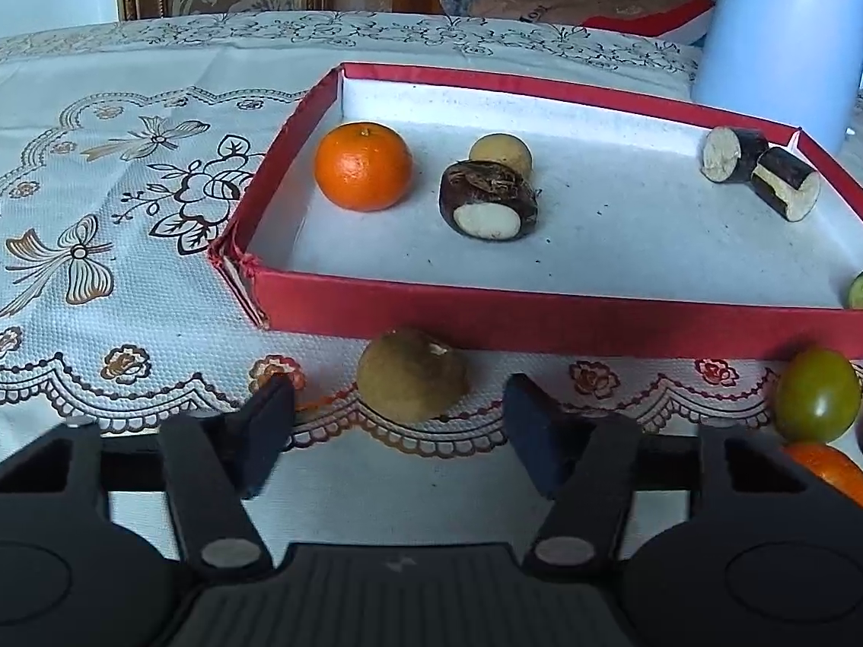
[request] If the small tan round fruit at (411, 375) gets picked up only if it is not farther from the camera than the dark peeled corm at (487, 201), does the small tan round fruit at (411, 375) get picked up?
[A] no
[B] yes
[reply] B
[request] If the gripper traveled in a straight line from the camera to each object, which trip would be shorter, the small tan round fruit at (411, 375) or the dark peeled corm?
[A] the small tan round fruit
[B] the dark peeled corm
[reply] A
